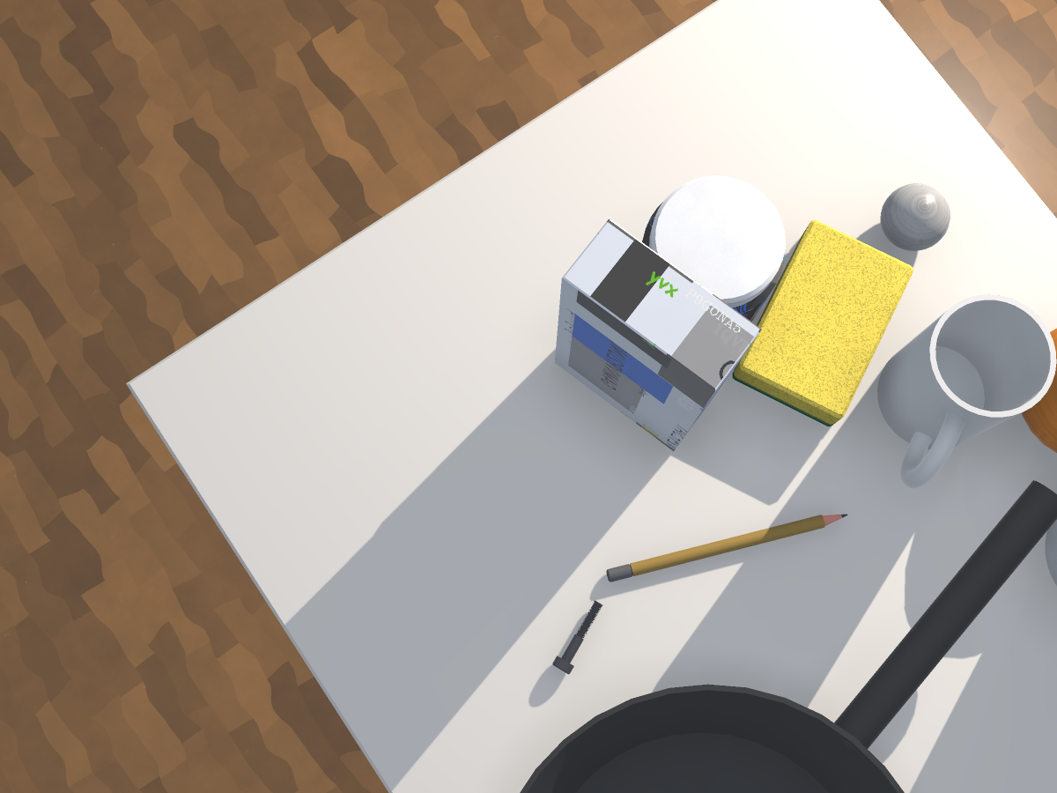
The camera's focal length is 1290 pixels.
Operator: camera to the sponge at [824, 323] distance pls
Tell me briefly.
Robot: Roughly 74.4 centimetres from the viewpoint.
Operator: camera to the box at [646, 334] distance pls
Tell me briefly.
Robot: Roughly 59.3 centimetres from the viewpoint.
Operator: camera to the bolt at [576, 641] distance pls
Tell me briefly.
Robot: Roughly 72.8 centimetres from the viewpoint.
